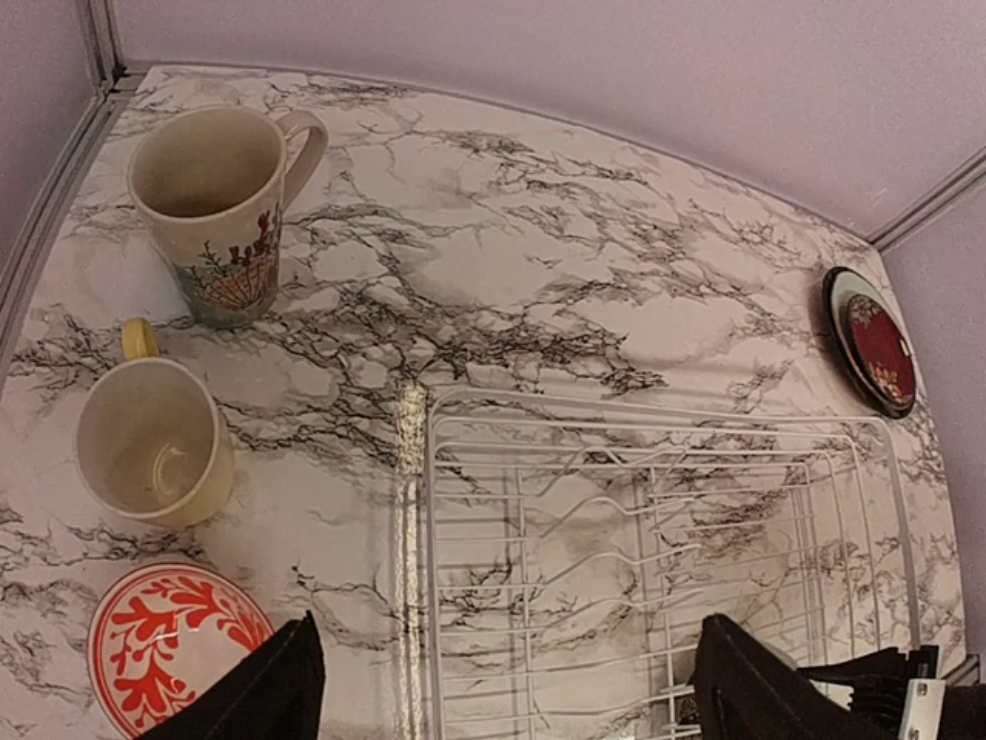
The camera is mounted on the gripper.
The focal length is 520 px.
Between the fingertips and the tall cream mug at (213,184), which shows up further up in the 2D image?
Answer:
In the 2D image, the tall cream mug at (213,184) appears further up.
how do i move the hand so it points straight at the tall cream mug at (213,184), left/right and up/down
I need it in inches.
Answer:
Shift 7.4 in left and 3.3 in up.
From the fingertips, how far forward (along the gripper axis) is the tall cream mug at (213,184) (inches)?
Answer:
The tall cream mug at (213,184) is 9.7 in ahead.
